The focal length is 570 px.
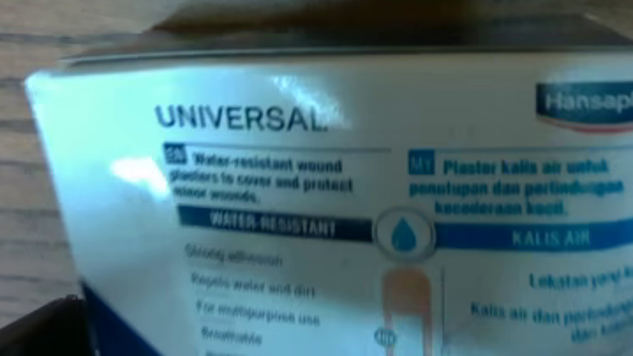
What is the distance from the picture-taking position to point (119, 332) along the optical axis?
89 mm

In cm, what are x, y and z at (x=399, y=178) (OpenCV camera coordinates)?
(1.0, 0.0, 7.1)

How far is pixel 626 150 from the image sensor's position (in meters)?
0.065

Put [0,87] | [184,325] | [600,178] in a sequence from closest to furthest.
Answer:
[600,178], [184,325], [0,87]

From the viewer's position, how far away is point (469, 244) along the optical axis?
0.072 m

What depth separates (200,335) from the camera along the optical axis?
8.8 cm

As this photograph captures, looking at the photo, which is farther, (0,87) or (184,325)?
(0,87)

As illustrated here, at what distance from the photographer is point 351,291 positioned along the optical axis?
3.11 inches

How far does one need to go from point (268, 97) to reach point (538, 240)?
0.038m

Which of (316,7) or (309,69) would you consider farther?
(316,7)

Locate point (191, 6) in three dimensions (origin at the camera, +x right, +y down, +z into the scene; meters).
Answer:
(-0.023, -0.031, 0.103)

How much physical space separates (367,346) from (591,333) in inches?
1.18

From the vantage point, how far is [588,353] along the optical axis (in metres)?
0.076

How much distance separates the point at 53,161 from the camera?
78mm

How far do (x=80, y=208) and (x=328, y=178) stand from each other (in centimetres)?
3.5

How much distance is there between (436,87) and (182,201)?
37mm

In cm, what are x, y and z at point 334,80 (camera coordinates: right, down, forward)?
(0.2, -1.2, 6.8)

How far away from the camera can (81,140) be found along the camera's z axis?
0.076 meters

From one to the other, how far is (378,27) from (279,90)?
0.039 metres

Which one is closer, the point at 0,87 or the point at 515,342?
the point at 515,342

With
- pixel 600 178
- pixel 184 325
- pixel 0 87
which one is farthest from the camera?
pixel 0 87

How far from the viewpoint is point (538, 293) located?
0.073m
